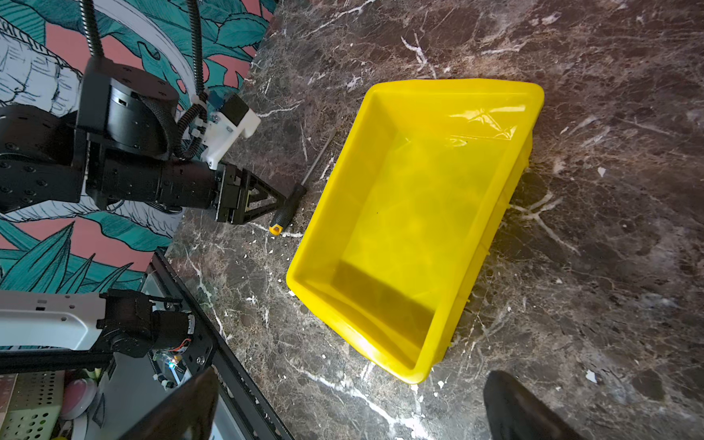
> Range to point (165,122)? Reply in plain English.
25 cm from the camera.
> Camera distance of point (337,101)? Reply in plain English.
I'd say 47 cm.
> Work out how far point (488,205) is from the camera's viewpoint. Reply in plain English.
Point (488,205) sits about 21 cm away.
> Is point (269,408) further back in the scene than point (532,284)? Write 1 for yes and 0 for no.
1
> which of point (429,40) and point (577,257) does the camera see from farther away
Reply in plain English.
Point (429,40) lies farther out.
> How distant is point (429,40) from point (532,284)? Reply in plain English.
I get 33 cm.
